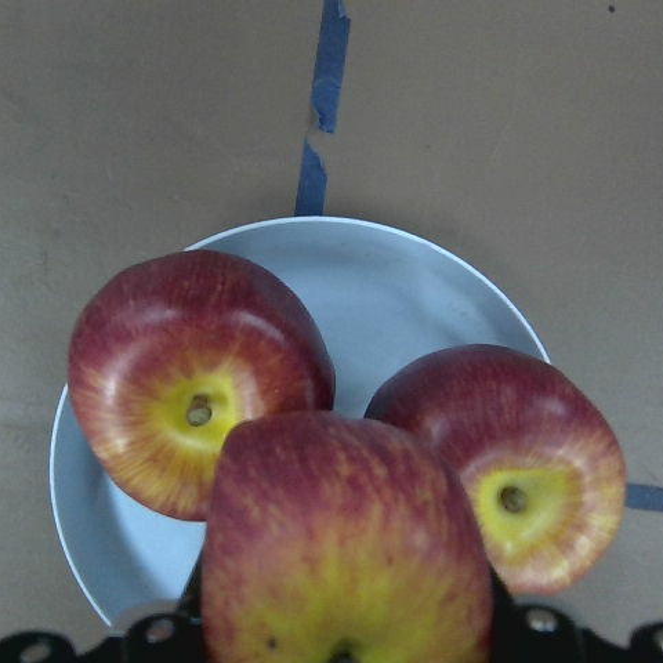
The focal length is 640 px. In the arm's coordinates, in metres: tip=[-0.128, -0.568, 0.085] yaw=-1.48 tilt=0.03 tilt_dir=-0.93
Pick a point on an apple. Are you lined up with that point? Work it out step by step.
Apple: pixel (195, 344)
Going straight down, the gripper lands at: (314, 461)
Offset right in the picture: about -0.035 m
Offset up in the picture: about 0.054 m
Picture right, in the arm's axes = (cos(yaw), sin(yaw)) = (cos(-1.48), sin(-1.48)) = (0.091, -0.996)
Picture up, in the arm's axes = (-sin(yaw), cos(yaw)) = (0.996, 0.091)
Move = offset right * picture right + offset up * picture up = -0.035 * (0.091, -0.996) + 0.054 * (0.996, 0.091) = (0.051, 0.040) m
Goal = tip + move = (-0.128, -0.568) + (0.051, 0.040) = (-0.077, -0.528) m
Length of the move = sqrt(0.051^2 + 0.040^2) = 0.065 m
Lined up (within 0.02 m)? 0.065 >= 0.02, so no
